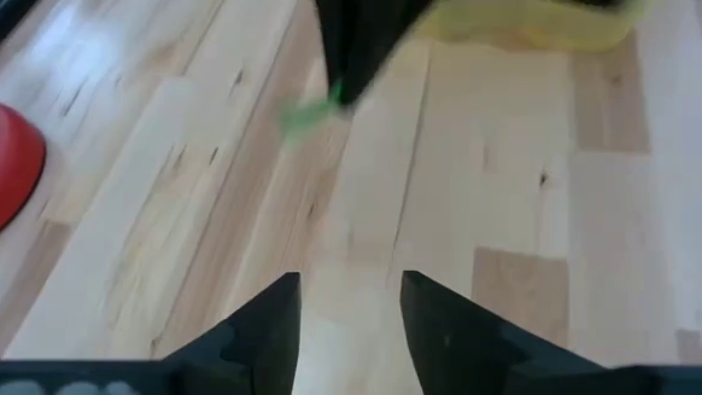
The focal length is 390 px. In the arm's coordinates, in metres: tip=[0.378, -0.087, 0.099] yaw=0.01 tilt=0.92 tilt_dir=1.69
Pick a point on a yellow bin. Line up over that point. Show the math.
Yellow bin: at (561, 24)
Spot straight below the gripper: (368, 368)
Offset right in the picture ≈ 0.148 m
Offset up in the picture ≈ 0.215 m
Picture right, in the arm's axes = (cos(yaw), sin(yaw)) = (cos(0.01), sin(0.01)) = (1.000, 0.010)
Picture up, in the arm's axes = (-sin(yaw), cos(yaw)) = (-0.010, 1.000)
Move = offset right · picture right + offset up · picture up = 0.148 · (1.000, 0.010) + 0.215 · (-0.010, 1.000) = (0.146, 0.216) m
Goal = tip + move = (0.378, -0.087) + (0.146, 0.216) = (0.524, 0.129) m
Length of the move = √(0.146² + 0.216²) = 0.261 m
Already lined up (within 0.02 m)? 0.261 ≥ 0.02, so no
